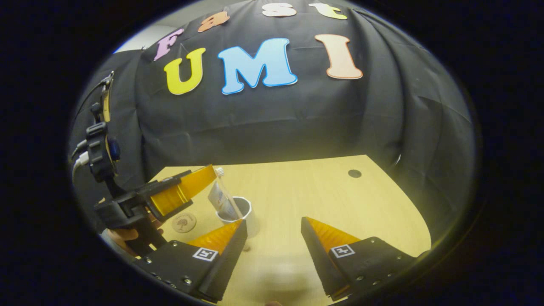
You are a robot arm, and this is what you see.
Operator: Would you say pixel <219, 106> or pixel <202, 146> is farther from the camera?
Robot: Pixel <202, 146>
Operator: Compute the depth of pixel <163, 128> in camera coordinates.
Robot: 68.0 centimetres
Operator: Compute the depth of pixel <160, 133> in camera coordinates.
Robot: 67.9 centimetres
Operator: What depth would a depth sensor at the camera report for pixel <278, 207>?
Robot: 37.6 centimetres
